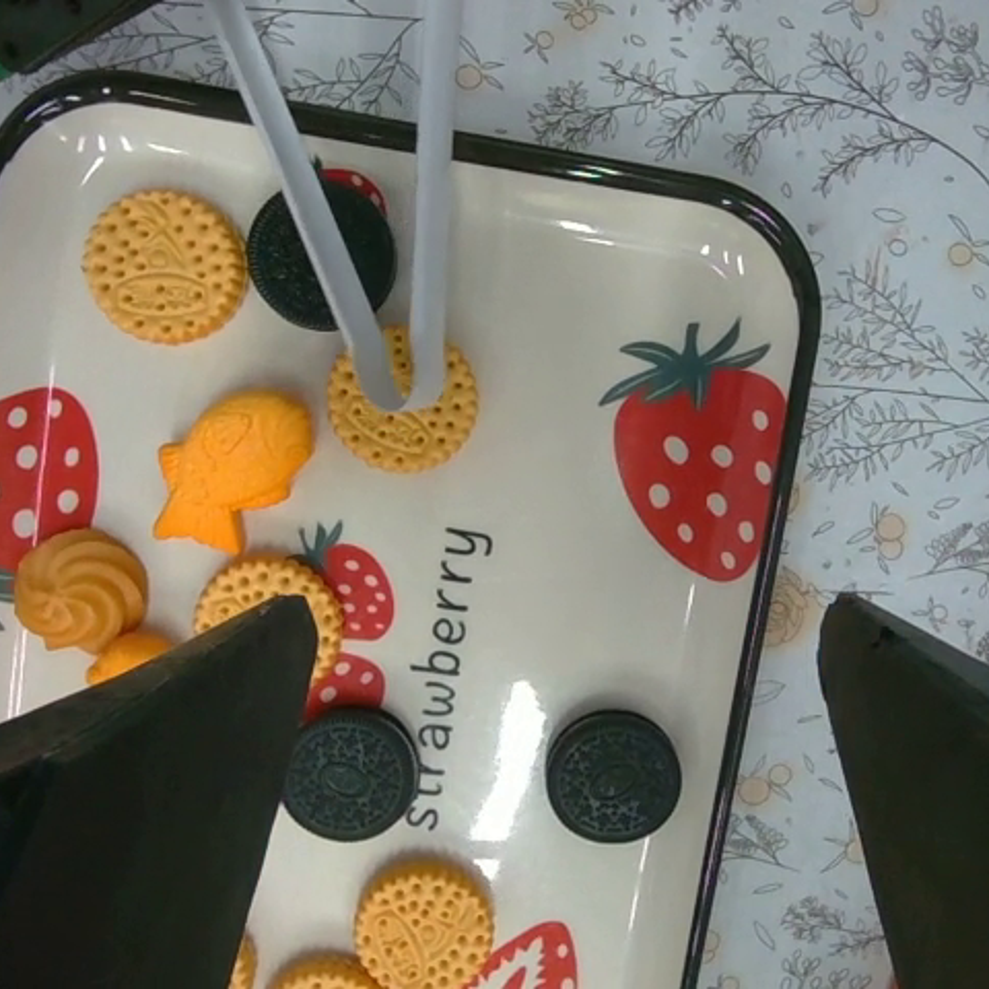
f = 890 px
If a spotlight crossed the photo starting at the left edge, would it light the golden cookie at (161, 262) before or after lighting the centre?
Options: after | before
before
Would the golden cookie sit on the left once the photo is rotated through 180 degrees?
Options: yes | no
no
